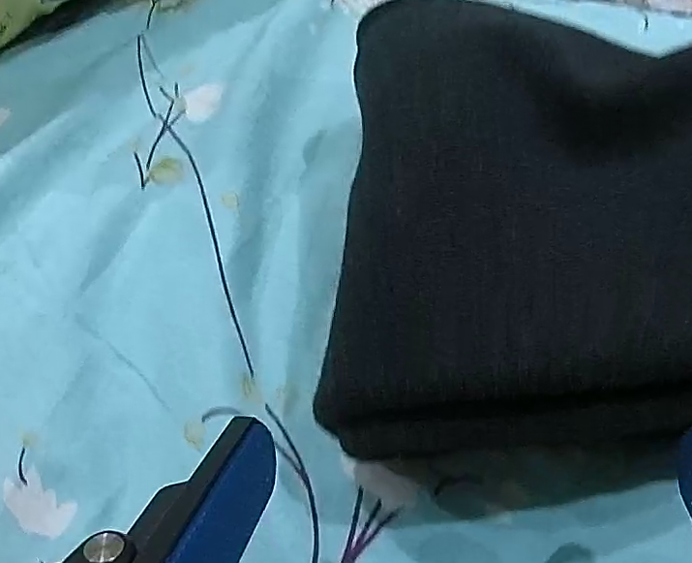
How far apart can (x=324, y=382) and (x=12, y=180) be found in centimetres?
18.8

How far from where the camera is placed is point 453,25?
17.2 cm

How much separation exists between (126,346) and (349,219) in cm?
9.2

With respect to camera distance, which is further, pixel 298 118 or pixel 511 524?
pixel 298 118

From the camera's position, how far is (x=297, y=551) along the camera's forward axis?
5.66 inches

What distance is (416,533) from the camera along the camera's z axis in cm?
14.4

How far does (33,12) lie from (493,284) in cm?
30.2

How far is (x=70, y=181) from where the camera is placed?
0.242 metres

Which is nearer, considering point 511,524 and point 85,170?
point 511,524

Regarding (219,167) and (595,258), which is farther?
(219,167)

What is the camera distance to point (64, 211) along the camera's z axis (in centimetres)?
23.1

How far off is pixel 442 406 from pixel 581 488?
0.180ft

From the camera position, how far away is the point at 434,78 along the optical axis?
0.160 m

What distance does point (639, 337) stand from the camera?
0.119m

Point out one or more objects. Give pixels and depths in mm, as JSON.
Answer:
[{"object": "dark pants", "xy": [644, 233], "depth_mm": 136}, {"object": "turquoise flowered bedsheet", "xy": [5, 291], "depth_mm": 206}]

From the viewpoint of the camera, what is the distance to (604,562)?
130 mm

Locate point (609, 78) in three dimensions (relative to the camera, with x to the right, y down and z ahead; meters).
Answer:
(0.076, -0.061, 0.156)

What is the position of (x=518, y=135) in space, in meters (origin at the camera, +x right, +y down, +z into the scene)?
(0.045, -0.040, 0.153)
